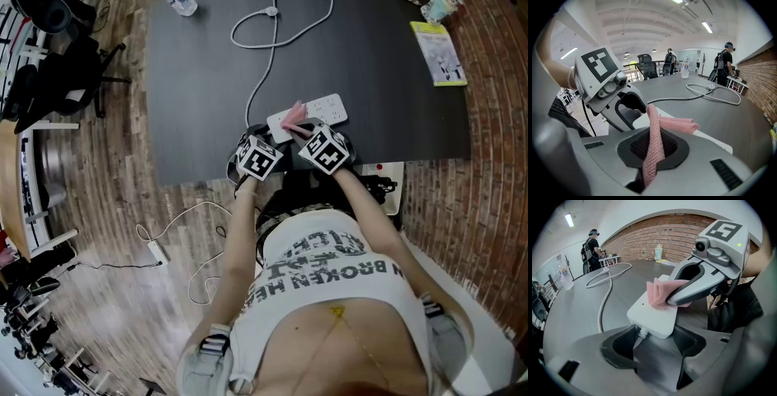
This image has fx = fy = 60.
What distance separates the power strip at (653, 315) from the camera in cm? -> Approximately 9.6 cm.
Find out if pixel (610, 325) is farther than 6 cm from the camera
(yes/no) -> Yes.
If I drew a straight line from the power strip at (653, 315) to pixel (610, 325), how long would it be in cm? -> Approximately 9.6 cm.
